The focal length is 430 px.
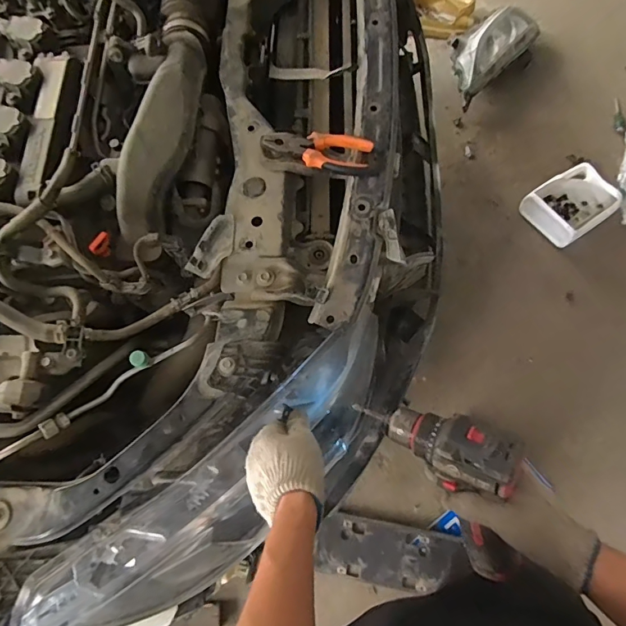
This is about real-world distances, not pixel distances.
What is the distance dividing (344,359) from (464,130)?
1.424 m

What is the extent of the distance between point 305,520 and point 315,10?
0.780m

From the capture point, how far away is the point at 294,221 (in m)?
0.602

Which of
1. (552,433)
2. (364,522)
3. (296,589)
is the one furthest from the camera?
(552,433)

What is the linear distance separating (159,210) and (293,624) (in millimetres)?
489

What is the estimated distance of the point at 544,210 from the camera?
56.05 inches

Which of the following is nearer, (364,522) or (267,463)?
(267,463)

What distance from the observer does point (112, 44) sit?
62.4 centimetres

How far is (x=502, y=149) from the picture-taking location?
5.316 ft

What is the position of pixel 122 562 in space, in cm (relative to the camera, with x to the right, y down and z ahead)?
(-20.8, 27.2, 47.4)

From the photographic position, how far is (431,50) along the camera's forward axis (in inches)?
67.91

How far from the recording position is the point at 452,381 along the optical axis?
4.371ft

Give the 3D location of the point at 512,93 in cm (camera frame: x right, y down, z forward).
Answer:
(77.0, -84.8, 167.5)

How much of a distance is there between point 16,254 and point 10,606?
15.50 inches

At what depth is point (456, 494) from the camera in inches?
17.57

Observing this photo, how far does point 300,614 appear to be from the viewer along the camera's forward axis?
332mm

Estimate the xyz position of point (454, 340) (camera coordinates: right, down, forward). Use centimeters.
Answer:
(44.6, 8.7, 136.5)

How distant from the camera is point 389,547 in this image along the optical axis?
113.7cm

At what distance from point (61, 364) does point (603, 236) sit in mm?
1622

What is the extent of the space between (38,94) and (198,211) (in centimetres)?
27.9

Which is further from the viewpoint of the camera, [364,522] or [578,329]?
[578,329]

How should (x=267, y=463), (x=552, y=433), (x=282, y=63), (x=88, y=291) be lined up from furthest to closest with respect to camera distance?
(x=552, y=433) → (x=282, y=63) → (x=88, y=291) → (x=267, y=463)

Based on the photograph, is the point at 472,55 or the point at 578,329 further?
the point at 472,55
